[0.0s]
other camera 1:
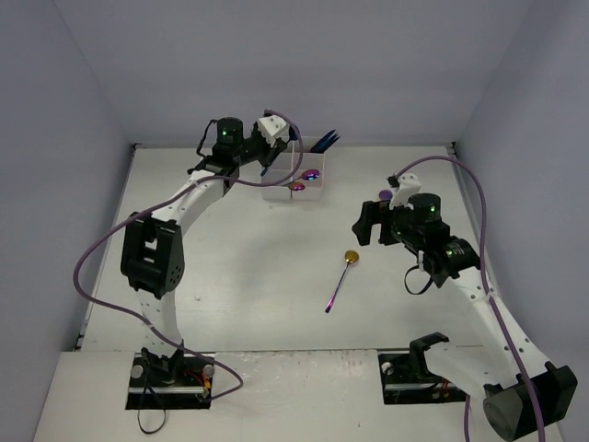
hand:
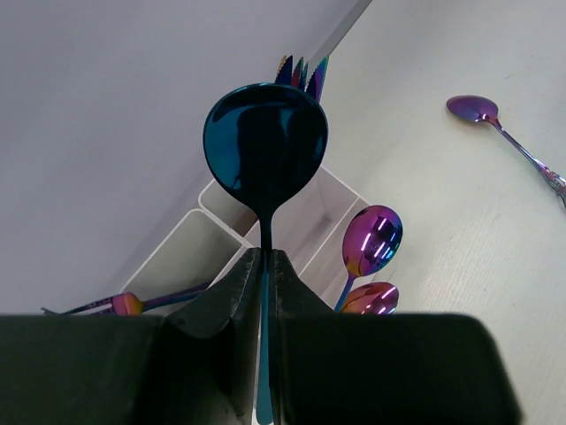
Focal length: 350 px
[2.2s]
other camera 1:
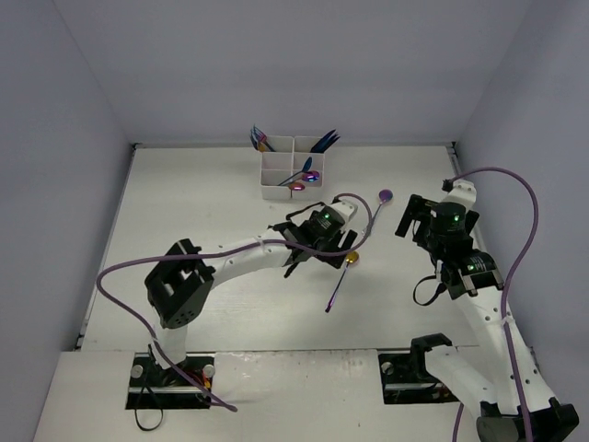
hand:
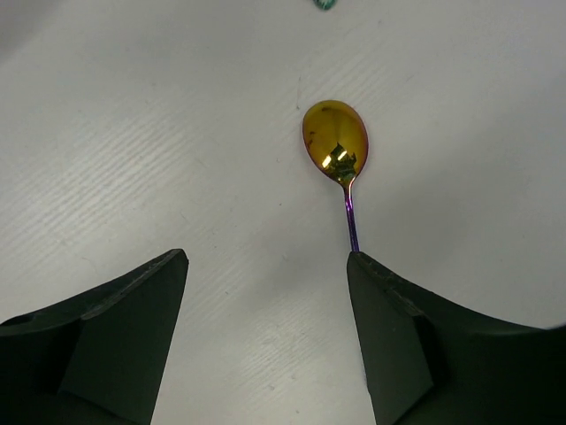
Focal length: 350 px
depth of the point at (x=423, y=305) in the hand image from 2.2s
Approximately 86 millimetres
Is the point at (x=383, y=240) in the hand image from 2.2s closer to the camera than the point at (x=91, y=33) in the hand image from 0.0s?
Yes
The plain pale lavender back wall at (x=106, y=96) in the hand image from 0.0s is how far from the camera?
Approximately 306 millimetres
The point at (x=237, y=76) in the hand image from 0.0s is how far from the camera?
Approximately 427 millimetres
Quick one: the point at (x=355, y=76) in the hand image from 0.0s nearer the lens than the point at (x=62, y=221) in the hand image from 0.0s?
No
